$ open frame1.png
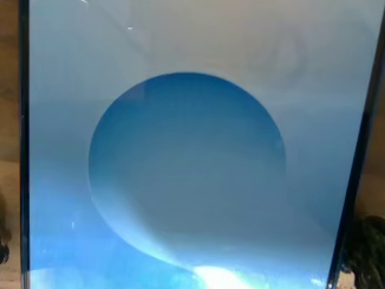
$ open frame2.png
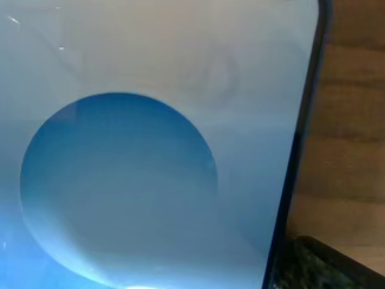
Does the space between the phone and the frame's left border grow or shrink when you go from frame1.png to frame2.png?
Shrink.

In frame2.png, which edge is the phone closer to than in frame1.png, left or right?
Left.

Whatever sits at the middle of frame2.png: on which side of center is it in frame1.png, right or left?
Right.

